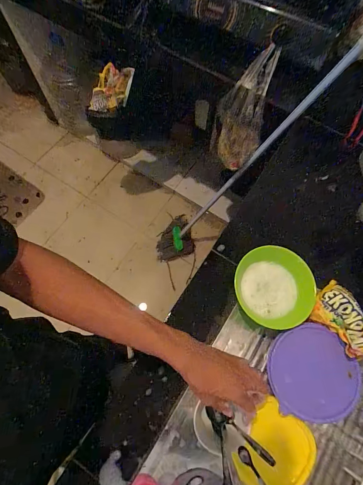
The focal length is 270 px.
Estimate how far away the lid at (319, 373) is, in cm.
48.7
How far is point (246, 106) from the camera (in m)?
0.768
